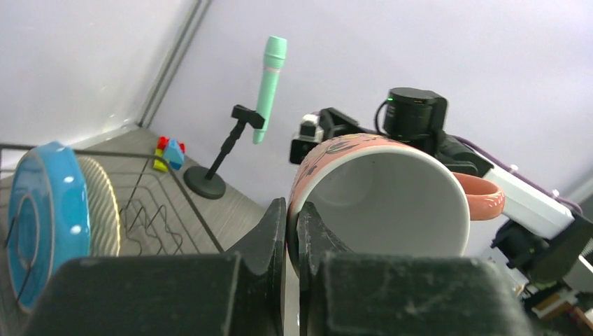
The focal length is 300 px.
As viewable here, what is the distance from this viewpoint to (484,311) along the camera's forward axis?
3.0cm

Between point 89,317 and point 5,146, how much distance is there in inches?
23.55

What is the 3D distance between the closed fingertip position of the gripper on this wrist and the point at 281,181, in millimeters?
713

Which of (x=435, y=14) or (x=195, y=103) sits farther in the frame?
(x=195, y=103)

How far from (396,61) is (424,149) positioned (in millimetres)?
407

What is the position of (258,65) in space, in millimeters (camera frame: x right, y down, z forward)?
(-95, -259, 756)

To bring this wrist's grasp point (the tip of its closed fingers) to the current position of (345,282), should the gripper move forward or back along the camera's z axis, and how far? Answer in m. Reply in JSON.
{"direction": "back", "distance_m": 0.113}

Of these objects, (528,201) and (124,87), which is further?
(124,87)

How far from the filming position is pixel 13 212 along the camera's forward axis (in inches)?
14.37

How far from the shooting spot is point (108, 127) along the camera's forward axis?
70.8 cm

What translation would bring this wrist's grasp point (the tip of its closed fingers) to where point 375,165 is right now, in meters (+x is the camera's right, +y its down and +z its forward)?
(0.053, -0.020, 0.042)

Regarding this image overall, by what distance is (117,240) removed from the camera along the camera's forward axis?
32.4 cm

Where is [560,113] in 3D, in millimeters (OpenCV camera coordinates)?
(623, -130, 704)

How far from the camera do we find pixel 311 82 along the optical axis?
75.5cm

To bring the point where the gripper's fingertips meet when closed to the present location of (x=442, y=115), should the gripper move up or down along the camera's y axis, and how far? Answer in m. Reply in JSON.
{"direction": "up", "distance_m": 0.084}

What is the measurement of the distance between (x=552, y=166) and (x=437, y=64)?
0.396 m

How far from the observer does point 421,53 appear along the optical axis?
700 millimetres

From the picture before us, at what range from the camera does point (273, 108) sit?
791 mm

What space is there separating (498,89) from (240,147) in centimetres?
65.7

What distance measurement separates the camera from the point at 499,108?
0.718 meters

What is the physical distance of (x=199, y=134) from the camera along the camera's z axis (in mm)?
840

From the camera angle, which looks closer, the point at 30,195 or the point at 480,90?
the point at 30,195

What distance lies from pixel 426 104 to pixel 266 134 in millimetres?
521

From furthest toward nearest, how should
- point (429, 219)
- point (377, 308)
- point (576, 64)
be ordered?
point (576, 64) > point (429, 219) > point (377, 308)

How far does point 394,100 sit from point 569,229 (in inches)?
13.57

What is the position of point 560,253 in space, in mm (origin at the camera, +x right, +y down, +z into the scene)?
(402, 129, 455)

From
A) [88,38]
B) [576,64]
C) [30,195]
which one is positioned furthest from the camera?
[576,64]
